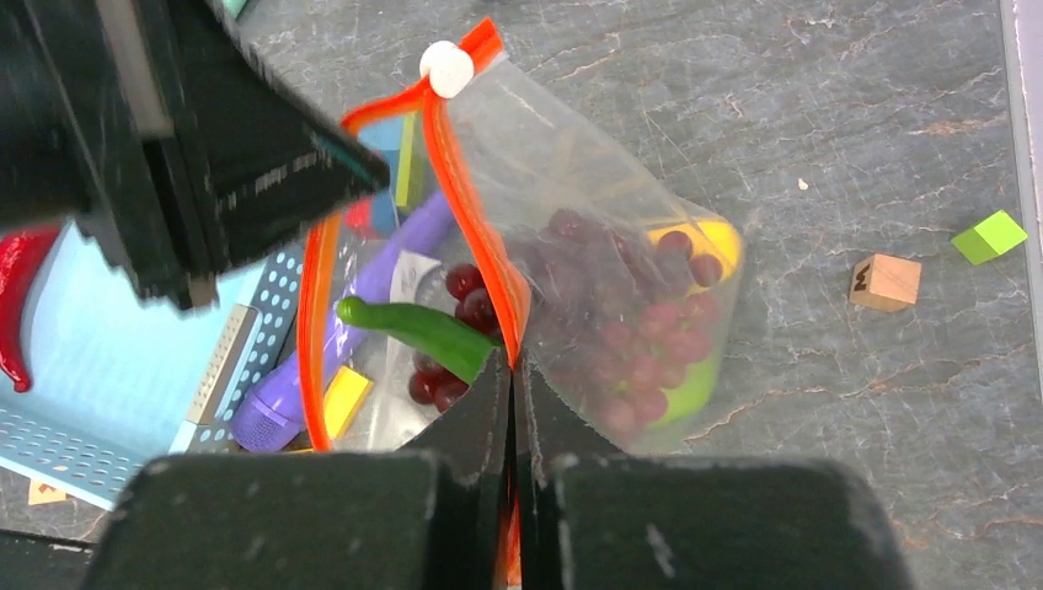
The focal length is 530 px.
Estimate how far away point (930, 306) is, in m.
0.376
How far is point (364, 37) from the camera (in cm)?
48.7
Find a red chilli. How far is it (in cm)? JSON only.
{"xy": [27, 245], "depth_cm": 45.5}
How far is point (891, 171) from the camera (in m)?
0.402
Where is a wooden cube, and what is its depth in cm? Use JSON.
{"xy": [884, 282], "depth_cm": 35.5}
